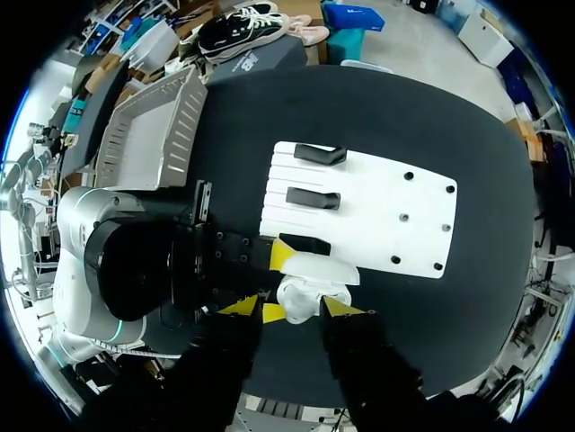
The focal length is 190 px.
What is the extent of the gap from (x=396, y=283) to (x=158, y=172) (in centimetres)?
40.2

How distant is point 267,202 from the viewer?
0.891 feet

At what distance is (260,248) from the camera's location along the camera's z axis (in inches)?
4.92

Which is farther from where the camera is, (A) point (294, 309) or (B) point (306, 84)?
(B) point (306, 84)

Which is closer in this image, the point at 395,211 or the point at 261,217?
the point at 395,211

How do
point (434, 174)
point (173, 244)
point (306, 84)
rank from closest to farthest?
1. point (173, 244)
2. point (434, 174)
3. point (306, 84)

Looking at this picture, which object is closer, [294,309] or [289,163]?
[294,309]

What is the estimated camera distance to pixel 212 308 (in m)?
0.136

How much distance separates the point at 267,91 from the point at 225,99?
86mm

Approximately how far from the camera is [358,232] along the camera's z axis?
0.818ft

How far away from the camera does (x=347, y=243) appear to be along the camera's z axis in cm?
25.3

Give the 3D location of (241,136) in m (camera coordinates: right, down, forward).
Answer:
(-0.084, -0.150, 0.284)

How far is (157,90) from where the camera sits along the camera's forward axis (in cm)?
26.1

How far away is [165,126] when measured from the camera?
31.9 cm

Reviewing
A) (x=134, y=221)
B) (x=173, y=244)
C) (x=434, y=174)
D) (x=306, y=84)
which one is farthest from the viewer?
(x=306, y=84)

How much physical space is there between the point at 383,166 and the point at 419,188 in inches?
2.53

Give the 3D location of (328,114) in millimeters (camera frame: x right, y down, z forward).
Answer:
(57, -174, 256)

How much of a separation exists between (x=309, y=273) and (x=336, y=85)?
307 millimetres

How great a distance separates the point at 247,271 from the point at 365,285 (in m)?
0.192

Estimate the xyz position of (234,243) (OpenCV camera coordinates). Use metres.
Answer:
(-0.041, 0.012, 0.131)

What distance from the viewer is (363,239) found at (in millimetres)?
248

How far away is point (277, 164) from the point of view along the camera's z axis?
0.267 m

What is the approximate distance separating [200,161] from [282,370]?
1.385ft
